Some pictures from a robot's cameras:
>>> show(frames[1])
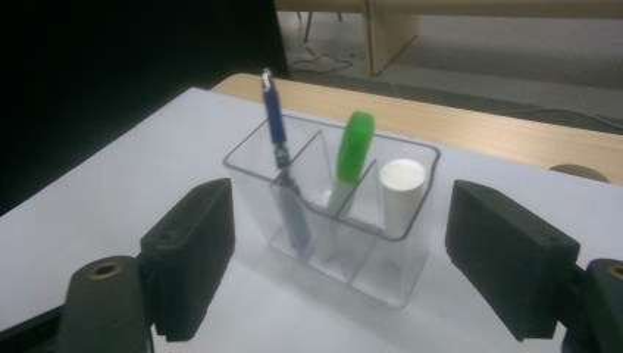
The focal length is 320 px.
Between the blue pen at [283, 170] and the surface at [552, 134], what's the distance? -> 30.9 cm.
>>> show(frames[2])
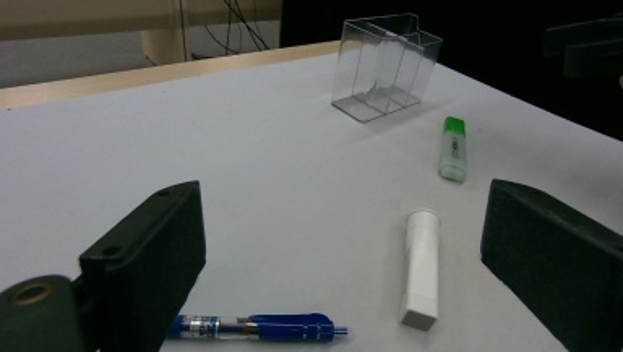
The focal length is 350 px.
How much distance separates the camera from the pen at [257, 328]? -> 19.9 cm.
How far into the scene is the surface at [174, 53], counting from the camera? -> 178.1 cm.
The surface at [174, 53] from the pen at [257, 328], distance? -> 185.3 cm.
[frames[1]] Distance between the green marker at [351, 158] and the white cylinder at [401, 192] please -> 3.5 cm.
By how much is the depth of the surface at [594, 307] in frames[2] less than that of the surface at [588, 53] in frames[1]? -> 152.0 cm.
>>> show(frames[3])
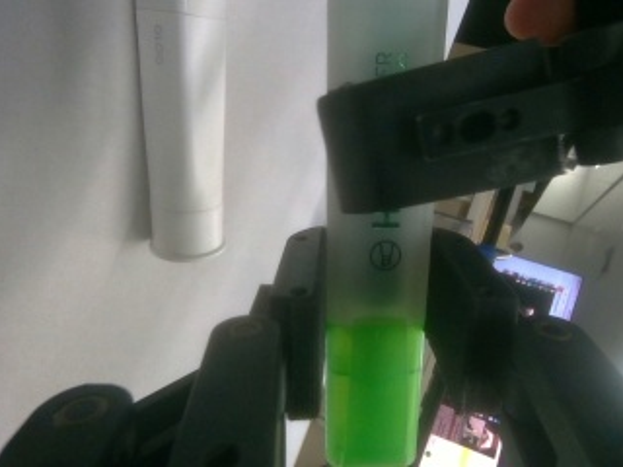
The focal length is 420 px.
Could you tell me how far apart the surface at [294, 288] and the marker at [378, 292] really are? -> 1.9 cm.
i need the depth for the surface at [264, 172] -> 21.6 cm.
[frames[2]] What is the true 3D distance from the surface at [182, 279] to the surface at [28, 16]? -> 169.3 cm.
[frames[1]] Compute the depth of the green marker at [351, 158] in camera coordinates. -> 19.0 cm.
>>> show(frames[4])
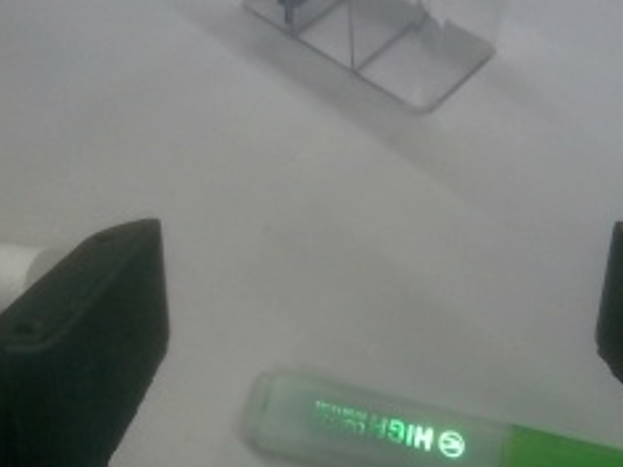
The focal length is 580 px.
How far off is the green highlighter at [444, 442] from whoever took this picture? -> 17.1 cm.
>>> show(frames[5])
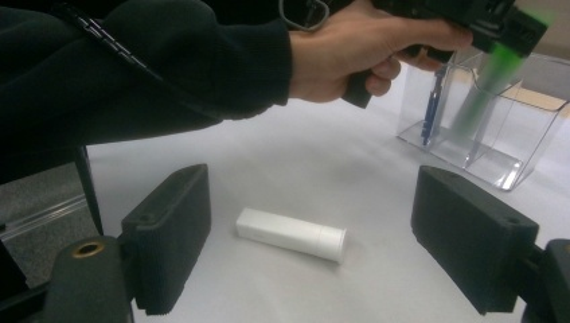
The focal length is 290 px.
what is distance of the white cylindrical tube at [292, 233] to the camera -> 22.5 cm.
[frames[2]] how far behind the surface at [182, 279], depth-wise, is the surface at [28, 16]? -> 121.3 cm.
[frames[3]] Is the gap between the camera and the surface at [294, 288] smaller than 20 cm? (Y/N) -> Y.
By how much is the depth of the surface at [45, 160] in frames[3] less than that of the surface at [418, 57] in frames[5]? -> 13.7 cm.
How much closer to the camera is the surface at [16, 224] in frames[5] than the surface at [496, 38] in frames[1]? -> 58.7 cm.
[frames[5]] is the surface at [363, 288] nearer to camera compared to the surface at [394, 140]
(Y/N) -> Y.
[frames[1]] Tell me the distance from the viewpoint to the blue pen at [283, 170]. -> 21.6 cm.
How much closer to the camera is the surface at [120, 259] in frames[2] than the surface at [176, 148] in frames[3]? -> 7.0 cm.
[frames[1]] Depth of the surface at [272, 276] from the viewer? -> 26.2 cm.
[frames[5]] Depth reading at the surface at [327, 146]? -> 34.4 cm.
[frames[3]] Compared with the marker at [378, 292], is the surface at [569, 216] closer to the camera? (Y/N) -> N.
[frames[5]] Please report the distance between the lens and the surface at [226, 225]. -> 26.3 cm.
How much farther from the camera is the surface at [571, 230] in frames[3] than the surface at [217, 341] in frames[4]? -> 351.0 cm.
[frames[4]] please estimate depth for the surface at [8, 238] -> 24.2 cm.
